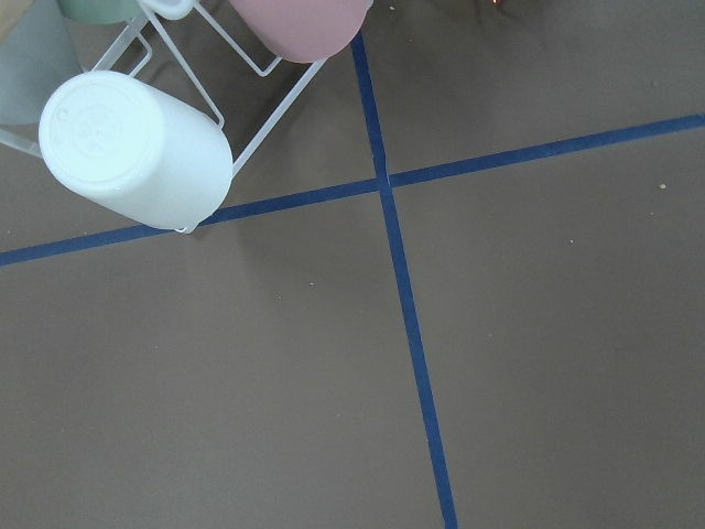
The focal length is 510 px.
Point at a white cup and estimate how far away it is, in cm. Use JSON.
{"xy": [123, 143], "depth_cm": 22.3}
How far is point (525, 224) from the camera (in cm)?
37.5
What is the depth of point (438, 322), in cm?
37.7
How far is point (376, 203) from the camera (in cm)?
38.0
